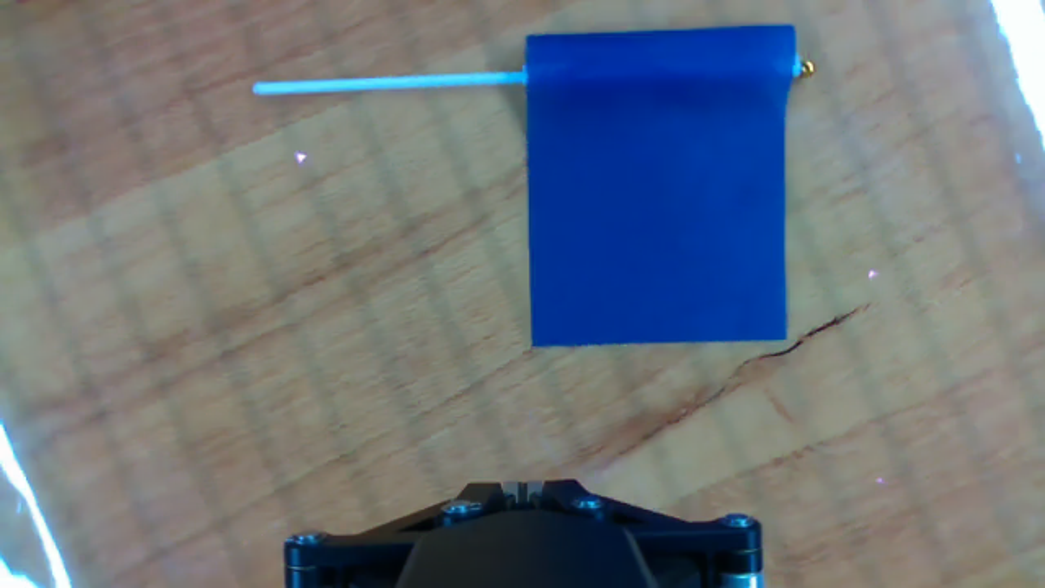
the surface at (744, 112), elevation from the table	0.00 m
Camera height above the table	0.38 m
